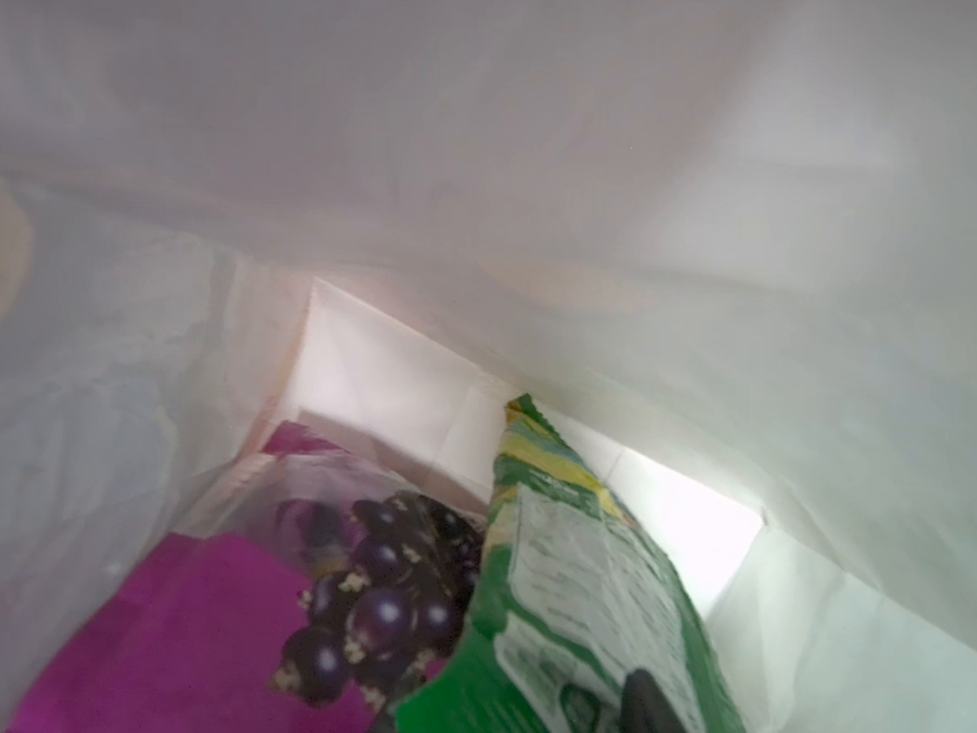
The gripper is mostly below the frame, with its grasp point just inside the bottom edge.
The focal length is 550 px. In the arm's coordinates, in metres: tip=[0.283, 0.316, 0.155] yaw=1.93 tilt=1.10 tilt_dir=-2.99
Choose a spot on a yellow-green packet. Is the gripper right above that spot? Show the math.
Yellow-green packet: pixel (560, 596)
Going straight down, the gripper lands at: (528, 697)
Offset right in the image: about 0.009 m
Offset up in the image: about 0.017 m
Image right, in the arm's axes = (cos(yaw), sin(yaw)) = (cos(1.93), sin(1.93)) = (-0.352, 0.936)
Image up, in the arm's axes = (-sin(yaw), cos(yaw)) = (-0.936, -0.352)
Move = offset right * image right + offset up * image up = 0.009 * (-0.352, 0.936) + 0.017 * (-0.936, -0.352) = (-0.019, 0.002) m
Target = tip + move = (0.283, 0.316) + (-0.019, 0.002) = (0.264, 0.318) m
Distance to move = sqrt((-0.019)^2 + 0.002^2) = 0.019 m
Lined up (within 0.02 m)? 0.019 < 0.02, so yes
